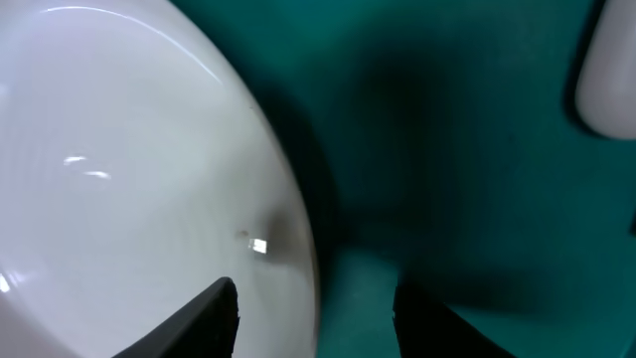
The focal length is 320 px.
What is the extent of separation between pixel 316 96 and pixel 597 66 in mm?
67

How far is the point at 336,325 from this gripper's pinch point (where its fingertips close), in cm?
2.5

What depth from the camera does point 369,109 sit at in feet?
0.299

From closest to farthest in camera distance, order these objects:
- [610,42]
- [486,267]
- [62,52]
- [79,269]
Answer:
1. [610,42]
2. [486,267]
3. [62,52]
4. [79,269]

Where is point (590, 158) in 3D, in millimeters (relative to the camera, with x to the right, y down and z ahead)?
(68, -5, 79)

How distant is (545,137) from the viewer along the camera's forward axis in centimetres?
8.1

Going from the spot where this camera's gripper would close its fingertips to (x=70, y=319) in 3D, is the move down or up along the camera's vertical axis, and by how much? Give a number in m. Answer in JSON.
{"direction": "down", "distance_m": 0.033}

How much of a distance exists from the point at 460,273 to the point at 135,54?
0.124 meters

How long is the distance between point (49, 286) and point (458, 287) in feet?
0.582

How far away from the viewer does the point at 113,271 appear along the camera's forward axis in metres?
0.135

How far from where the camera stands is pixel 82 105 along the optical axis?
118 millimetres

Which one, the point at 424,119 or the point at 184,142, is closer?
the point at 424,119

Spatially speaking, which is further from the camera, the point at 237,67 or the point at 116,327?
the point at 116,327

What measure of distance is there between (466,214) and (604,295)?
1.65 inches

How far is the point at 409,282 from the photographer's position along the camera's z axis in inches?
3.50

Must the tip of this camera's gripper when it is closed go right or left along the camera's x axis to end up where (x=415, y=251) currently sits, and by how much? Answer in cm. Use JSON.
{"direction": "right", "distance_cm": 3.1}

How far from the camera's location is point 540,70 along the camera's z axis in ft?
0.253

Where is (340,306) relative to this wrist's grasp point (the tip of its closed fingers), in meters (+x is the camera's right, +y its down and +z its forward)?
(0.009, 0.009, 0.015)

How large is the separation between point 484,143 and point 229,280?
79 mm

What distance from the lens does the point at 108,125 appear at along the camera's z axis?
0.382 ft

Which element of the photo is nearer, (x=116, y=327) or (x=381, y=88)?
(x=381, y=88)

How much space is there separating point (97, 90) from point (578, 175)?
0.497 ft

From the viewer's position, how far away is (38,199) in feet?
0.450

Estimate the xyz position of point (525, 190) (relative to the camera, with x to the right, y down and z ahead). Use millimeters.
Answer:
(56, 3, 85)

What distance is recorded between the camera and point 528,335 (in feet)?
0.312

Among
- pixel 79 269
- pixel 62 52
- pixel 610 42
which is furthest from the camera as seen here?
pixel 79 269

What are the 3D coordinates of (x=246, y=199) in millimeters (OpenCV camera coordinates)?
(-22, 7, 106)
